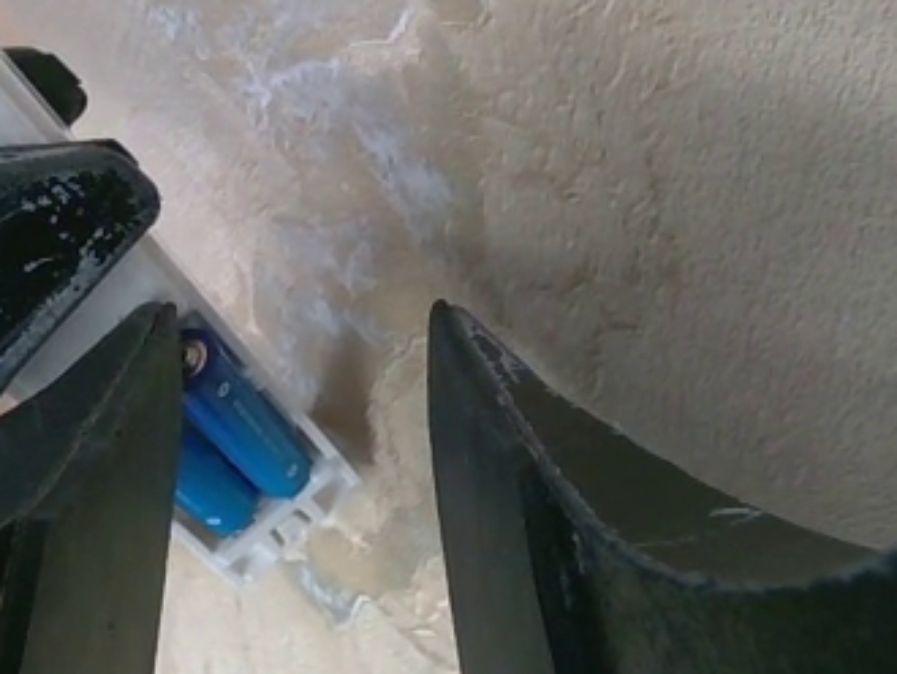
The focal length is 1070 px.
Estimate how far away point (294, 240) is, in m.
0.19
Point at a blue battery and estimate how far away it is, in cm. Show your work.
Location: (226, 406)
Edge pixels: (206, 436), (259, 393)
Size in the image = sqrt((259 - 206)^2 + (436 - 393)^2) = 68 px
Physical size ≈ 1.0 cm
Distance = focal length * physical size / size in the image = 1070 * 1.0 / 68 = 15.7 cm
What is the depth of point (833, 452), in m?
0.12
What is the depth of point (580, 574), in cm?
6.6
